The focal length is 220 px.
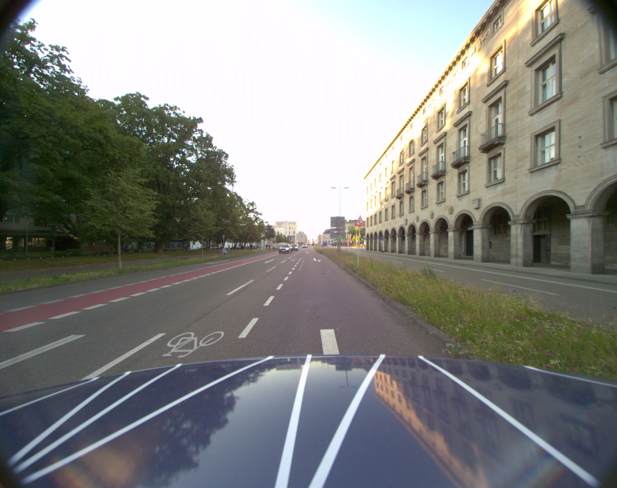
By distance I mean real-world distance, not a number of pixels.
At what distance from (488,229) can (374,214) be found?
33756mm

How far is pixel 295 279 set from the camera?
1030cm

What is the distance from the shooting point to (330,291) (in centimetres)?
763

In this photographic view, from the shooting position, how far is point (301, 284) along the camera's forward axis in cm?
909

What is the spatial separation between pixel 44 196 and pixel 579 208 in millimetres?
28366

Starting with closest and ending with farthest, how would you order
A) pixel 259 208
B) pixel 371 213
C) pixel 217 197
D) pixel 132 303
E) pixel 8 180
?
pixel 132 303 → pixel 8 180 → pixel 217 197 → pixel 371 213 → pixel 259 208

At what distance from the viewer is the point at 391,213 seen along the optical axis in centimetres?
4014

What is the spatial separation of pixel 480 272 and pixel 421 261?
8502 mm

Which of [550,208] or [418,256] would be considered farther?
[418,256]

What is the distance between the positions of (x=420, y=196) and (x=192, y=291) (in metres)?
30.0

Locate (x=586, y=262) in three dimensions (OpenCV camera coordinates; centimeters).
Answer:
(1476, 87, 1154)

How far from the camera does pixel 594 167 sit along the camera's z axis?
36.7 ft

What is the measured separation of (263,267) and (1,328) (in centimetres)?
1199

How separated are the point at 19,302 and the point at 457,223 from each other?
29224mm

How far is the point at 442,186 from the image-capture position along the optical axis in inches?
987

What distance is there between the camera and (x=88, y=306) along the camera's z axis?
635 centimetres

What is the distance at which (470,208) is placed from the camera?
2014cm

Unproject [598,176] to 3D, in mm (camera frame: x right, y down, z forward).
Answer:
(14717, -3548, 11059)

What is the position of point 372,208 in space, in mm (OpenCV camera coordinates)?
(15341, -9157, 52751)

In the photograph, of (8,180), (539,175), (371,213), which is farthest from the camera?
(371,213)

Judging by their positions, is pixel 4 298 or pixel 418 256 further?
pixel 418 256

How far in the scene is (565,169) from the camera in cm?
1248

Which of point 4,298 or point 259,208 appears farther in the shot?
point 259,208
